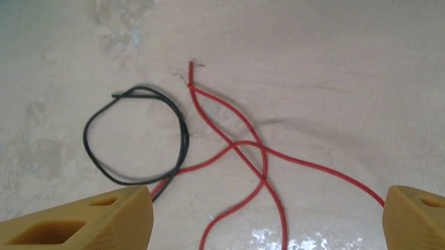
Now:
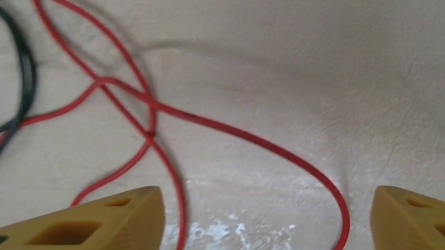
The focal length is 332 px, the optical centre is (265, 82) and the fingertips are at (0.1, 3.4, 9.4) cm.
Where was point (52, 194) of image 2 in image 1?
[191, 223]
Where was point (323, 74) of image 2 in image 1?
[373, 137]
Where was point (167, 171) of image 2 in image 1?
[274, 203]
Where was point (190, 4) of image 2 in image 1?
[289, 97]
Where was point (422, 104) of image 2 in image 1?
[437, 154]
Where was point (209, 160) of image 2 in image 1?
[302, 194]
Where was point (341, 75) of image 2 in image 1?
[384, 137]
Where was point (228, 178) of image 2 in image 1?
[315, 206]
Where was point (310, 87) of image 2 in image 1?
[366, 144]
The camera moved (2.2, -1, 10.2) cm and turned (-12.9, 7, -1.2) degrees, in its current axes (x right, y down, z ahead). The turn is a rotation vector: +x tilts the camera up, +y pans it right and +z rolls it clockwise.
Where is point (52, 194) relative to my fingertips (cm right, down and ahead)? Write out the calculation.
Match in image 1: (191, 223)
Lens distortion: small
Without the rotation = (191, 223) rotated by (12.9, -7, 1.2) degrees = (151, 142)
Disparity in x = 151 - 52 = 99 px
Pixels from centre = 151 - 265 = -114 px
Depth = (focal length * move right - pixels from centre * move ahead) / disparity = (332 * 2.2 - (-114) * 10.2) / 99 = (730.4 - (-1162.8)) / 99 = 1893.2 / 99 = 19.1 cm
Right of the camera: about -12.4 cm
Down from the camera: about 6.6 cm
Offset = (right, down, depth) - fingertips = (-12.4, 6.6, 19.1) - (0.1, 3.4, 9.4) = (-12.5, 3.2, 9.7) cm
Would closing now pinch that exact spot? no
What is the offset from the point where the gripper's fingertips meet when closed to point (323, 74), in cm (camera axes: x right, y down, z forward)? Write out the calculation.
Match in image 1: (373, 137)
Lens distortion: small, but the shift is too small to rely on once the turn is undone
Depth: about 13.9 cm
Right of the camera = (x - centre x) * depth / focal length = (323 - 265) * 13.9 / 332 = 2.4 cm
Down from the camera = (y - centre y) * depth / focal length = (74 - 82) * 13.9 / 332 = -0.3 cm
Offset = (right, down, depth) - fingertips = (2.4, -0.3, 13.9) - (0.1, 3.4, 9.4) = (2.3, -3.7, 4.5) cm
Would closing now pinch that exact spot? no
